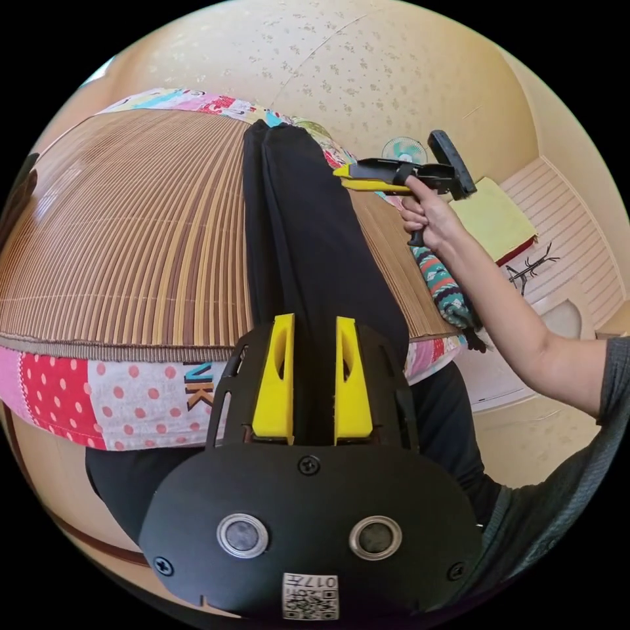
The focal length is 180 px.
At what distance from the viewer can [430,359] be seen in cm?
40.5

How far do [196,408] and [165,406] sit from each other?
26 mm

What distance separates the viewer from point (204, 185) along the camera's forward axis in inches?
7.70

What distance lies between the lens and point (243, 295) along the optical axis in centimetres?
17.1

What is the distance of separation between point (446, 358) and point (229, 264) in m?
0.62

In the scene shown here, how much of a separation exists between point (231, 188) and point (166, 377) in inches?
10.89

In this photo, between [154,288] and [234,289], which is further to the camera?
[234,289]

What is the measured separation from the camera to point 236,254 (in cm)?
18.6

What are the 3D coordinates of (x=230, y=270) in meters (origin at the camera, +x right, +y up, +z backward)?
(-0.089, 0.053, -0.173)

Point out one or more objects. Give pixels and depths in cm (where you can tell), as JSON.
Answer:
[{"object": "teal patterned garment", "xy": [440, 281], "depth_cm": 57.9}, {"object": "bamboo mat", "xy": [131, 230]}, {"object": "black pants", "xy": [315, 249]}, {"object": "fan", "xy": [403, 147]}]

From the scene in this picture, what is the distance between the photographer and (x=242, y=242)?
0.657 ft

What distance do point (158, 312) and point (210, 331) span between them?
0.05 meters

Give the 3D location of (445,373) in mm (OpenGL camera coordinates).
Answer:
(401, -159, -484)

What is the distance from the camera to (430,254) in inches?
24.12

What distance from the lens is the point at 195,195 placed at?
0.588 feet

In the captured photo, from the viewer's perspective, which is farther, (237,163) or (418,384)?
(418,384)

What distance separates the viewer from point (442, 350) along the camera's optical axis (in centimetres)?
46.4

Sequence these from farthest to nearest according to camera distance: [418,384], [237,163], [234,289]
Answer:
[418,384] > [237,163] > [234,289]
